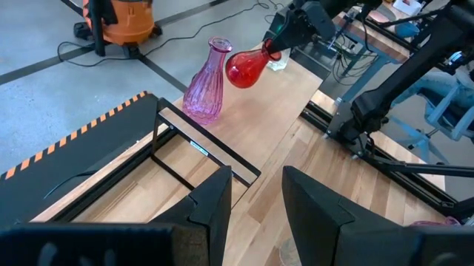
The pink vase at (203, 95), relative to the gripper: left side or right side?
=> left
Quick one: depth of the red vase at (246, 63)? Measure in cm.
=> 42.7
The red vase at (246, 63) relative to the end effector axis, up/down, as seen from the wrist camera? Measure in cm.
=> up: 2.9
